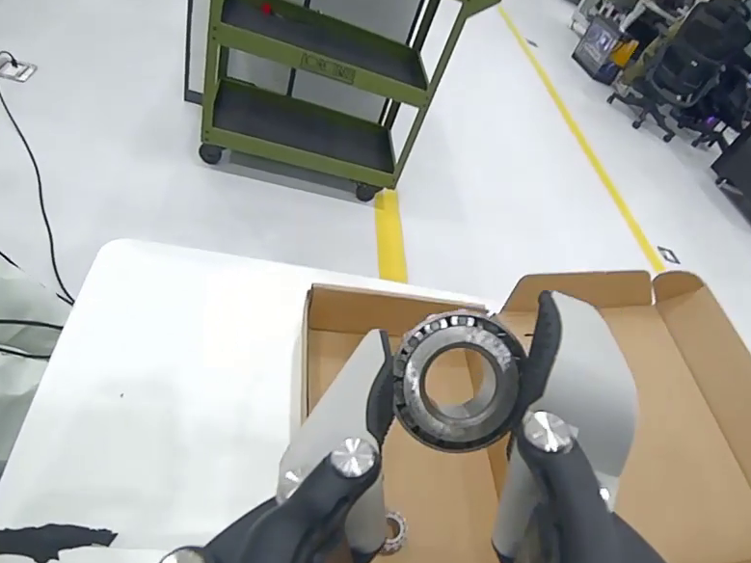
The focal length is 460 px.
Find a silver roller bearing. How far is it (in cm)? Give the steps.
Location: (473, 424)
Edge pixels: (447, 450), (466, 310)
Apparent size = √((466 - 447)² + (450 - 310)²) = 141 px
Real size ≈ 3.8 cm
Depth = focal length · real size / apparent size = 460 · 3.8 / 141 = 12.4 cm
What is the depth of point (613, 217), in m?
2.276
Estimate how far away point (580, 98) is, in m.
3.164
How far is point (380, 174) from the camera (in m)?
1.524
